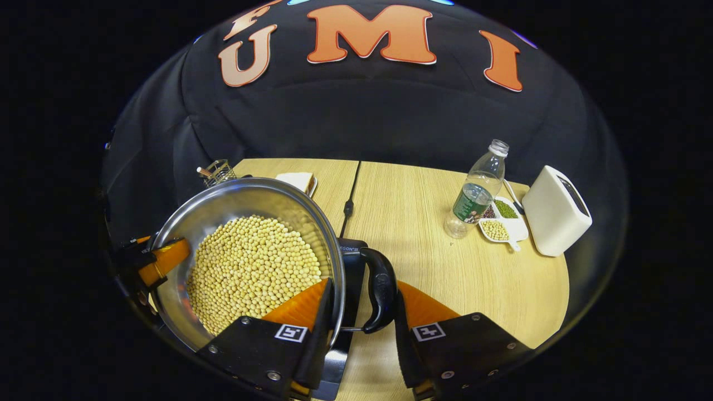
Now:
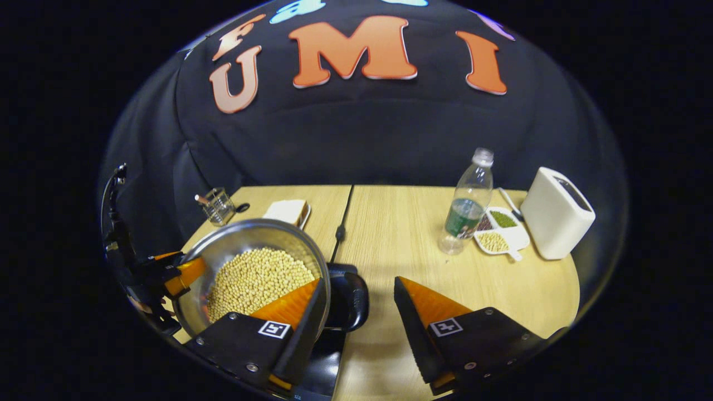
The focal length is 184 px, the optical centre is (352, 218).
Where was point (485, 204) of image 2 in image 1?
[494, 192]
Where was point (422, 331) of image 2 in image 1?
on the gripper
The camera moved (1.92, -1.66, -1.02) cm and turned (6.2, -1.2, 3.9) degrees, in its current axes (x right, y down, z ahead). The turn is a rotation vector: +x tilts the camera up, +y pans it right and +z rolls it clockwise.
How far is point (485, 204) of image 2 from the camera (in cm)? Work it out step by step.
Match in image 1: (494, 192)
Lens distortion: too large to triangulate
Depth by eye ≈ 19.0 cm
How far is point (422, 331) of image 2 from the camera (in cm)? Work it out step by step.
Match in image 1: it moves with the camera, so can't triangulate
Depth by eye ≈ 7.2 cm
